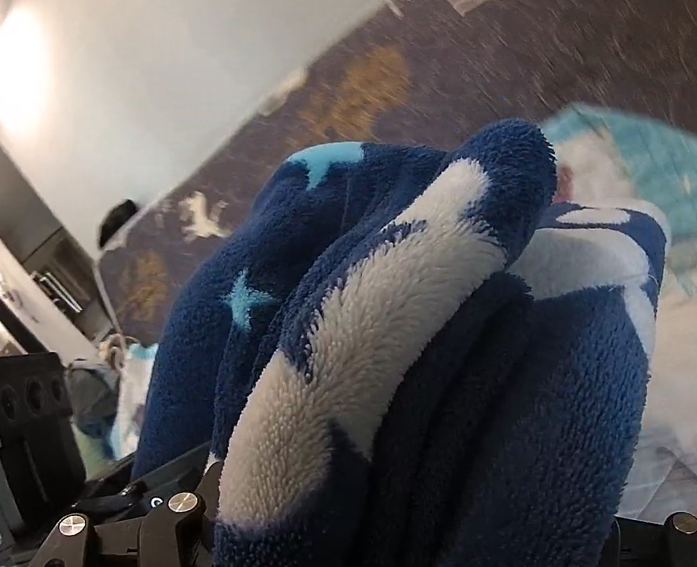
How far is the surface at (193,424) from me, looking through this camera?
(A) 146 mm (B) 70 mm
(A)
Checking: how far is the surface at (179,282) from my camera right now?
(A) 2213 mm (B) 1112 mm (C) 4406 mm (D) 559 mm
(B)
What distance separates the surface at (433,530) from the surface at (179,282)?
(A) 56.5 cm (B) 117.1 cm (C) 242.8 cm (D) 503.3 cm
(B)
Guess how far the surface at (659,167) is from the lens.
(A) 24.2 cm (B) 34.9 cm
(B)
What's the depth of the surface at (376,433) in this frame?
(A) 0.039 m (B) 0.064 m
(B)
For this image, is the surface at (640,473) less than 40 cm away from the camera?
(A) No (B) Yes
(B)
